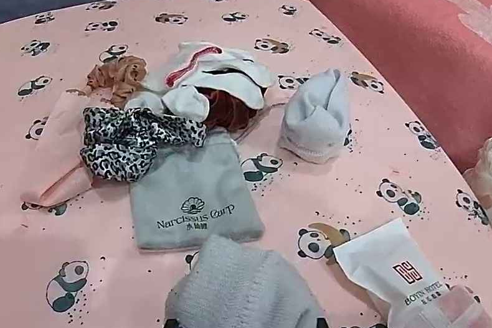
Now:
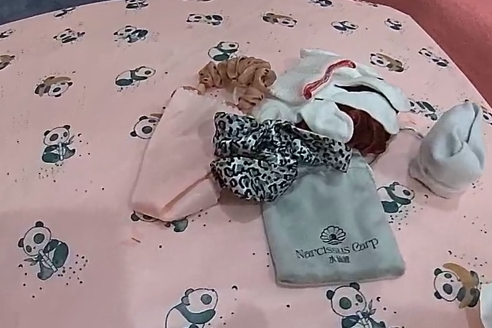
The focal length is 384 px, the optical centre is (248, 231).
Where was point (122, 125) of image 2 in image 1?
[19, 130]
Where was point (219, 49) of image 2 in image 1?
[109, 52]
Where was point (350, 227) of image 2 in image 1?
[209, 197]
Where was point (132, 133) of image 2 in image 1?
[27, 136]
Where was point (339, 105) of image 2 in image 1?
[199, 88]
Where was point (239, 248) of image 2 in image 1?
[108, 224]
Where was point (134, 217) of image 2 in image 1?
[24, 207]
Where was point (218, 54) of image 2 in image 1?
[107, 57]
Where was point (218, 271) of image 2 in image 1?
[89, 245]
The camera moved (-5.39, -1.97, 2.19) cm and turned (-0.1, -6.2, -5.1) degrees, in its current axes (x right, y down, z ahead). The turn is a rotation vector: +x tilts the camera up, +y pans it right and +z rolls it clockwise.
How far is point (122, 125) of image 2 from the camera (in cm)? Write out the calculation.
In image 1: (19, 130)
Lens distortion: too large to triangulate
Depth ≈ 24.6 cm
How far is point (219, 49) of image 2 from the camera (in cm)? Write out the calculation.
In image 1: (109, 52)
Lens distortion: too large to triangulate
Depth ≈ 30.1 cm
